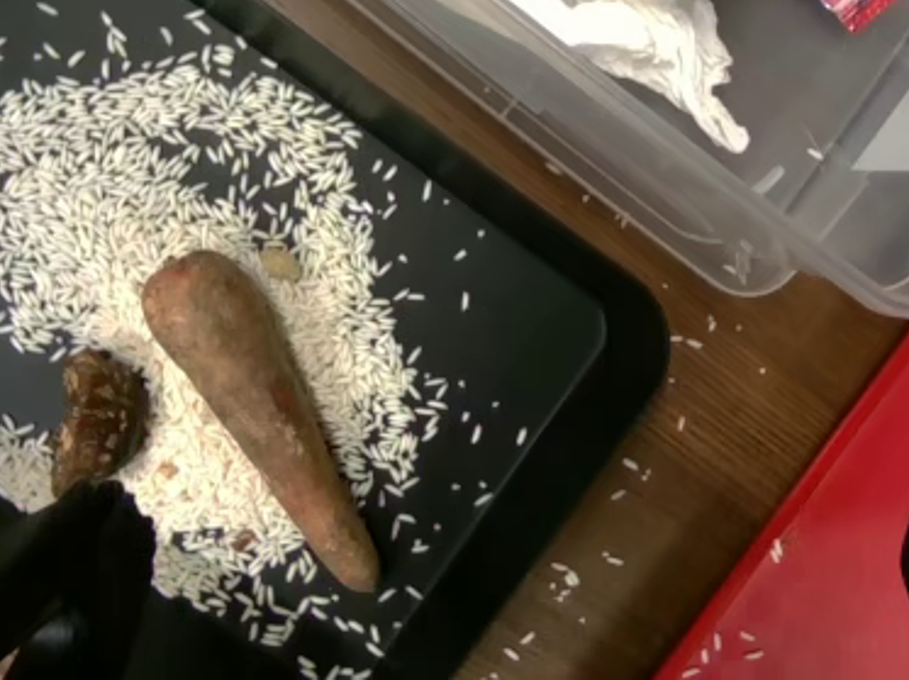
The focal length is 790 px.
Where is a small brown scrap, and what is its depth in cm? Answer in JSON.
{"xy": [101, 410], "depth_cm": 23.9}
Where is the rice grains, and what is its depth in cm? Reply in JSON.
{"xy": [67, 220], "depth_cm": 25.6}
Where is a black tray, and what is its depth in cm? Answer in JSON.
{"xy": [551, 330], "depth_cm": 28.1}
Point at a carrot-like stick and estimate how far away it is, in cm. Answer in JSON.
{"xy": [274, 410], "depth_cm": 24.1}
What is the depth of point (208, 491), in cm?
26.1
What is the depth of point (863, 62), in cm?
29.3
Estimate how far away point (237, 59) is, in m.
0.26
